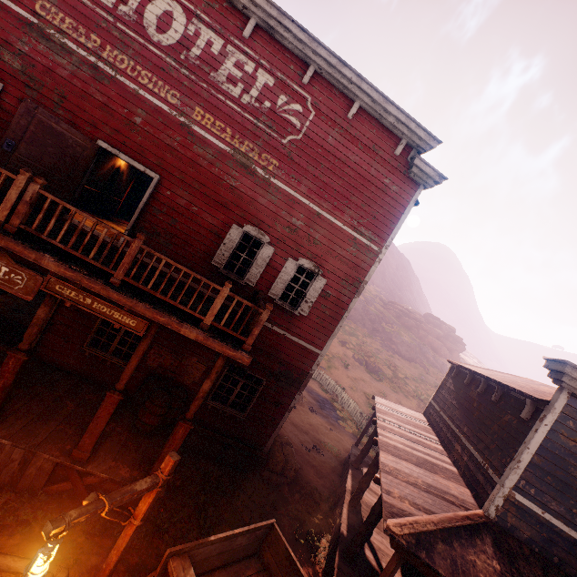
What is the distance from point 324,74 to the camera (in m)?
8.66

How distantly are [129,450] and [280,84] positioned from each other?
10.8 metres

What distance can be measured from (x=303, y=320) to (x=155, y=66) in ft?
27.6

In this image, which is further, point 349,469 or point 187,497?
point 349,469

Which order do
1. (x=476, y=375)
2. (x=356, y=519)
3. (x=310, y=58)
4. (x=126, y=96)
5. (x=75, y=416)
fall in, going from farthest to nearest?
(x=476, y=375) > (x=356, y=519) > (x=310, y=58) > (x=126, y=96) > (x=75, y=416)

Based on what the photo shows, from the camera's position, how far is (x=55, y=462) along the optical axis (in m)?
6.09

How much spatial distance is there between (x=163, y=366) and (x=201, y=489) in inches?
149

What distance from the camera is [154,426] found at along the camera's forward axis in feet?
26.2

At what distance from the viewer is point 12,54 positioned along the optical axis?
24.1ft

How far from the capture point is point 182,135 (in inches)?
326

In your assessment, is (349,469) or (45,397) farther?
(349,469)

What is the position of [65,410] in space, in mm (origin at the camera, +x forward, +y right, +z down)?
(7271, -5557, 3058)

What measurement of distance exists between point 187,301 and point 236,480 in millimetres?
6511

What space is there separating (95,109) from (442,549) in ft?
41.5

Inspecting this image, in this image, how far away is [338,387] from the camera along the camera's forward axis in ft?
80.3

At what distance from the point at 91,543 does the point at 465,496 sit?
27.7 feet

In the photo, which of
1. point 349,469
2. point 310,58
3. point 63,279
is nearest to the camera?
point 63,279

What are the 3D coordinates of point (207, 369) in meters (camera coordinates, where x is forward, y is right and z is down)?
(9.37, -2.59, 2.59)

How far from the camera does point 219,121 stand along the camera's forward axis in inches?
332

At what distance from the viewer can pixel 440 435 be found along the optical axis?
11035 mm

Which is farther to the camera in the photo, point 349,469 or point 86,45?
point 349,469

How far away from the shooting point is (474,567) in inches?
204

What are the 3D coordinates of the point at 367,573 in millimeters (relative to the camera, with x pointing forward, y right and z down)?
(7609, 2067, 7477)
